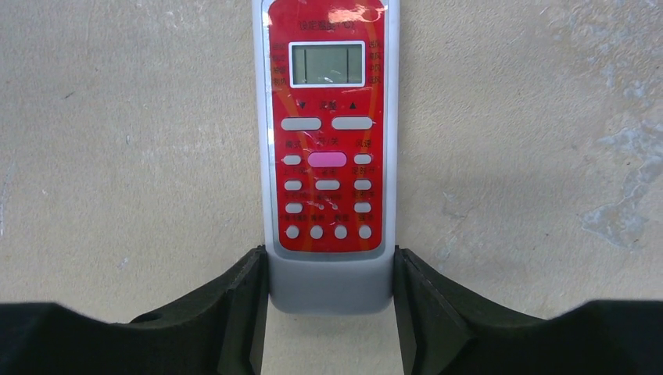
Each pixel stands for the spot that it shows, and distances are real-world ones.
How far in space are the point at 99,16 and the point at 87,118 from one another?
0.042 meters

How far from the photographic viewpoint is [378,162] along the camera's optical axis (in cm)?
12.9

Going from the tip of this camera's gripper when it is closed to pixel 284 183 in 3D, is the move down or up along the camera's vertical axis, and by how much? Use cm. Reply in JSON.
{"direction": "up", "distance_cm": 2.9}

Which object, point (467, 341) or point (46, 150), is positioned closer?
point (467, 341)

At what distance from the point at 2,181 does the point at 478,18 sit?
0.218 m

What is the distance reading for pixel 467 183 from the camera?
5.99 inches

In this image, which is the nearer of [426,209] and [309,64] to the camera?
[309,64]

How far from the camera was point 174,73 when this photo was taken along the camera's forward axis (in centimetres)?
14.1

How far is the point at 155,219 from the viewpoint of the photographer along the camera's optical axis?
0.154m

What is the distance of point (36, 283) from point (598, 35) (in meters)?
0.276

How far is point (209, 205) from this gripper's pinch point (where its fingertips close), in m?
0.060

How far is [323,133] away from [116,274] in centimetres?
12.2

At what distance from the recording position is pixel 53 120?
0.145 metres

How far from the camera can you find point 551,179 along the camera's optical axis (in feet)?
0.499

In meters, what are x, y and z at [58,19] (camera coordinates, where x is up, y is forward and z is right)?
(0.070, 0.136, -0.114)

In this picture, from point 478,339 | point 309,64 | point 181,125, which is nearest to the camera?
point 478,339

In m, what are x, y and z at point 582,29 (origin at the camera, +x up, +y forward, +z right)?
(0.068, 0.139, 0.101)

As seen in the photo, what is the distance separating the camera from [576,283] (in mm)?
163

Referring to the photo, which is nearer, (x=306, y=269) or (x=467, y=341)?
(x=467, y=341)

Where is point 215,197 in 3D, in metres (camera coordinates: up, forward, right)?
(-0.002, 0.152, -0.055)

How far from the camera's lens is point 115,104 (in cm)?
14.3

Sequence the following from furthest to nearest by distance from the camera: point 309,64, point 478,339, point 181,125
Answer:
point 181,125 > point 309,64 > point 478,339

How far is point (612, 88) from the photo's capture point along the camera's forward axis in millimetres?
144

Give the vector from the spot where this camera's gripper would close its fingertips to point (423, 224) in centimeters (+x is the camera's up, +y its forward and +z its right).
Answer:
(1.1, 0.8, 4.1)

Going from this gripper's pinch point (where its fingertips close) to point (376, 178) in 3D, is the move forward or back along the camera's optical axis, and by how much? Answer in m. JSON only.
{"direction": "back", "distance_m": 0.018}

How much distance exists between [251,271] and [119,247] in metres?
0.087
